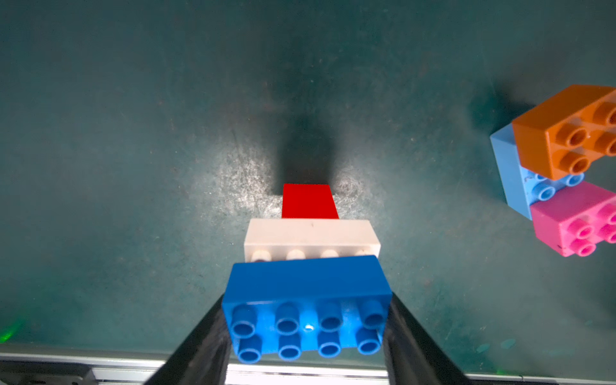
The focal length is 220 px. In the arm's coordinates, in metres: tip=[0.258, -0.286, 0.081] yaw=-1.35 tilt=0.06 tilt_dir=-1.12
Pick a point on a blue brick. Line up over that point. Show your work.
Blue brick: pixel (306, 283)
Spot straight below the gripper: (306, 310)
Gap right in the picture ≈ 0.000 m
Gap up in the picture ≈ 0.023 m
Picture right, in the arm's axes = (cos(yaw), sin(yaw)) = (cos(-1.35), sin(-1.35)) = (0.219, -0.976)
Picture up, in the arm's axes = (-sin(yaw), cos(yaw)) = (0.976, 0.219)
Move = gap right · picture right + gap up · picture up = 0.000 · (0.219, -0.976) + 0.023 · (0.976, 0.219) = (0.022, 0.005) m
Target = tip + move = (0.258, -0.286) + (0.022, 0.005) = (0.280, -0.281) m
Length of the move = √(0.022² + 0.005²) = 0.023 m
Lined up before the move (within 0.02 m)? 0.023 ≥ 0.02, so no
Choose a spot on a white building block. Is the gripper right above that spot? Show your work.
White building block: pixel (310, 236)
Spot straight below the gripper: (306, 310)
Gap right in the picture ≈ 0.003 m
Gap up in the picture ≈ 0.024 m
Picture right, in the arm's axes = (cos(yaw), sin(yaw)) = (cos(-1.35), sin(-1.35)) = (0.219, -0.976)
Picture up, in the arm's axes = (-sin(yaw), cos(yaw)) = (0.976, 0.219)
Move = gap right · picture right + gap up · picture up = 0.003 · (0.219, -0.976) + 0.024 · (0.976, 0.219) = (0.024, 0.002) m
Target = tip + move = (0.258, -0.286) + (0.024, 0.002) = (0.282, -0.284) m
Length of the move = √(0.024² + 0.002²) = 0.024 m
Lined up (within 0.02 m)? 0.024 ≥ 0.02, so no
